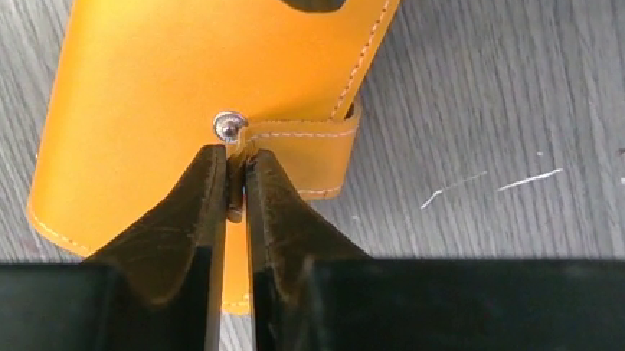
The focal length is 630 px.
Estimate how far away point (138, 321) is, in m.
0.043
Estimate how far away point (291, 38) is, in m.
0.148
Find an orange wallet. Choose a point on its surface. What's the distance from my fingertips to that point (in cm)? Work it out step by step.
Where the fingertips would meet: at (233, 162), depth ~ 14.9 cm
Orange wallet: at (187, 49), depth ~ 15.3 cm
Forward = object depth - fingertip depth = 15.3 - 14.9 = 0.4 cm
Right of the fingertips ~ -1.1 cm
Down from the fingertips ~ -2.7 cm
Straight-line distance = sqrt(forward**2 + right**2 + down**2) = sqrt(0.4**2 + (-1.1)**2 + (-2.7)**2) = 2.9 cm
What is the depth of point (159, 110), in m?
0.159
